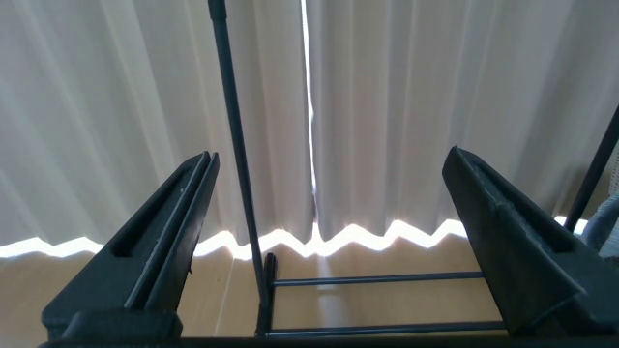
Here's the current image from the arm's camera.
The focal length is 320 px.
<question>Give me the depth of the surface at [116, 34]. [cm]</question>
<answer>around 79.4 centimetres</answer>
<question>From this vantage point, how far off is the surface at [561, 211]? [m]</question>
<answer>around 1.067 metres</answer>
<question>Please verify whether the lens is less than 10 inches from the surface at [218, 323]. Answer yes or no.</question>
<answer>no</answer>
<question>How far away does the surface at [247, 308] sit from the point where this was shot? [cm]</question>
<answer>around 95.2 centimetres</answer>
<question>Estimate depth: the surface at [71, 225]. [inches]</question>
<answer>around 43.5 inches</answer>
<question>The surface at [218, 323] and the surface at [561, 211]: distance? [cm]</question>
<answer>around 119.4 centimetres</answer>
